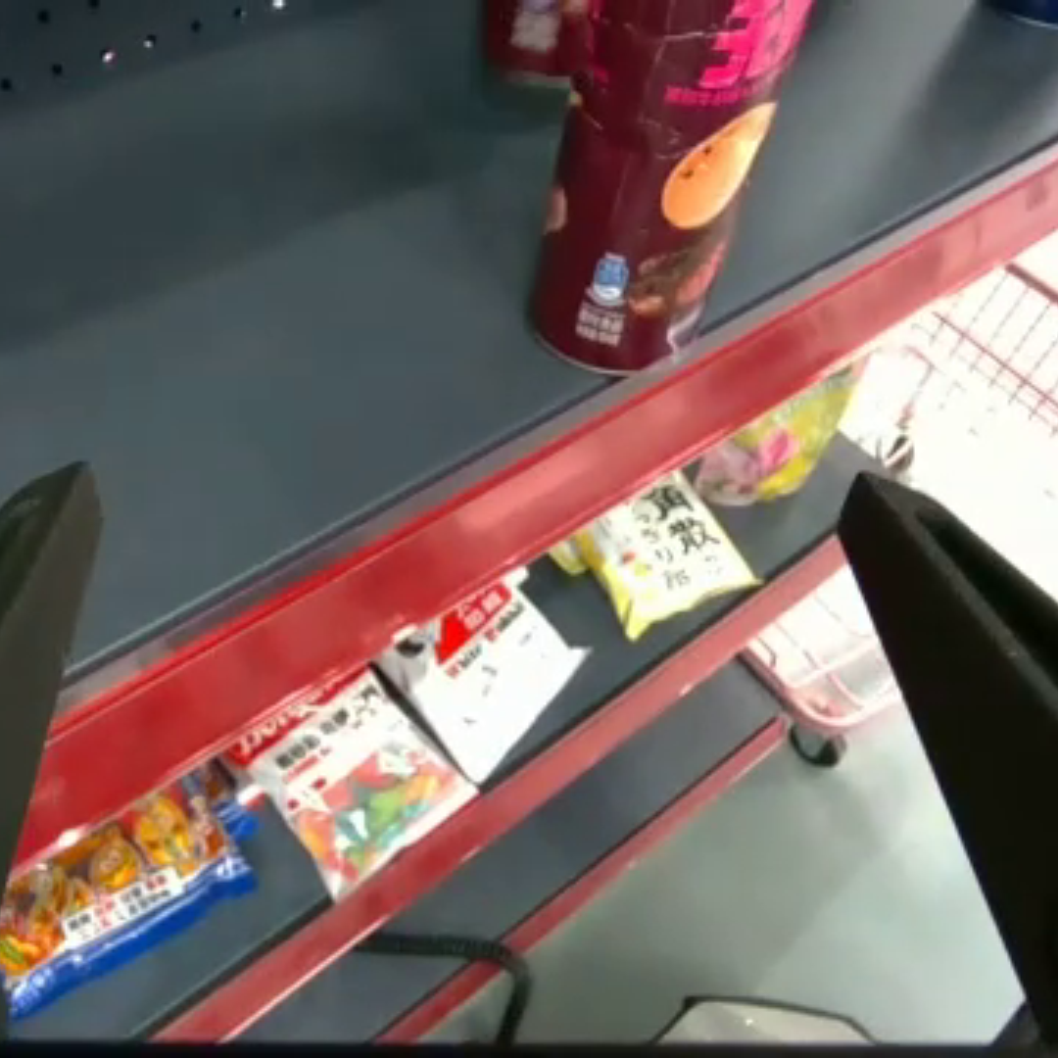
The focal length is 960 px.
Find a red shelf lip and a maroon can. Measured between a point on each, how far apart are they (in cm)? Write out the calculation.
Red shelf lip: pixel (166, 703), depth ≈ 28.6 cm
Maroon can: pixel (689, 57), depth ≈ 27.8 cm
Difference in the image plane ≈ 24.4 cm
Depth difference = 28.6 - 27.8 = 0.8 cm
Straight-line distance = sqrt(difference in the image plane^2 + depth difference^2) = sqrt(24.4^2 + 0.8^2) = 24.4 cm
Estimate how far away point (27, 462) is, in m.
0.327
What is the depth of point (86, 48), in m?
0.456
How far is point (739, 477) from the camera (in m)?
0.838
